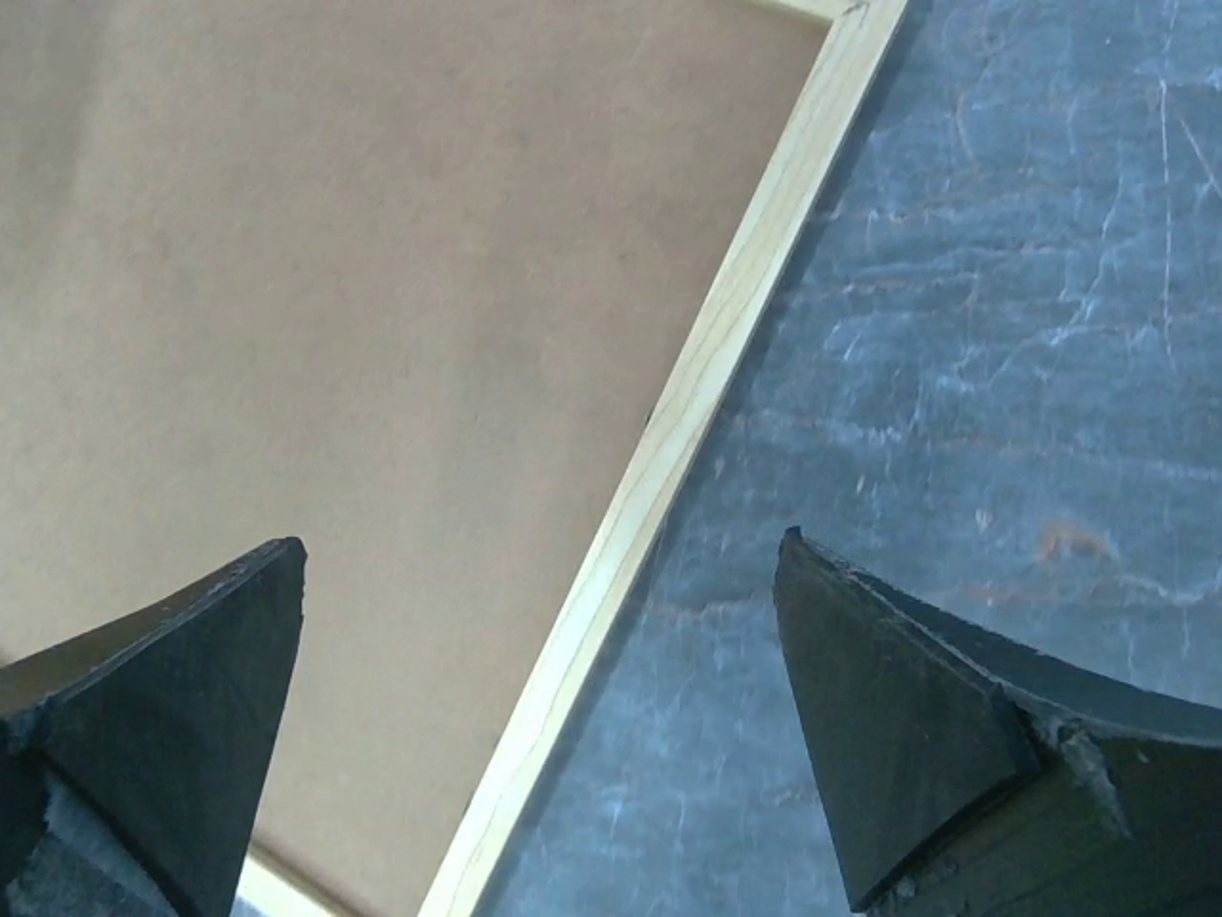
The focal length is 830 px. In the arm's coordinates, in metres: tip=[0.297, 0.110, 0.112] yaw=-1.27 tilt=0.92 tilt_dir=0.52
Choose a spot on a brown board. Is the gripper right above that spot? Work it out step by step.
Brown board: at (220, 272)
Spot straight below the gripper: (630, 518)
Gap right in the image: about -0.141 m
Gap up in the image: about 0.082 m
Image right, in the arm's axes = (cos(yaw), sin(yaw)) = (cos(-1.27), sin(-1.27)) = (0.296, -0.955)
Image up, in the arm's axes = (-sin(yaw), cos(yaw)) = (0.955, 0.296)
Move = gap right * image right + gap up * image up = -0.141 * (0.296, -0.955) + 0.082 * (0.955, 0.296) = (0.037, 0.159) m
Goal = tip + move = (0.297, 0.110) + (0.037, 0.159) = (0.334, 0.269) m
Distance to move = sqrt(0.037^2 + 0.159^2) = 0.163 m
Lined up (within 0.02 m)? 0.163 >= 0.02, so no
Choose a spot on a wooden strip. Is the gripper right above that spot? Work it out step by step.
Wooden strip: at (827, 113)
Spot straight below the gripper: (630, 518)
Gap right in the image: about 0.055 m
Gap up in the image: about 0.114 m
Image right, in the arm's axes = (cos(yaw), sin(yaw)) = (cos(-1.27), sin(-1.27)) = (0.296, -0.955)
Image up, in the arm's axes = (-sin(yaw), cos(yaw)) = (0.955, 0.296)
Move = gap right * image right + gap up * image up = 0.055 * (0.296, -0.955) + 0.114 * (0.955, 0.296) = (0.125, -0.019) m
Goal = tip + move = (0.297, 0.110) + (0.125, -0.019) = (0.422, 0.091) m
Distance to move = sqrt(0.125^2 + (-0.019)^2) = 0.126 m
Lined up (within 0.02 m)? 0.126 >= 0.02, so no
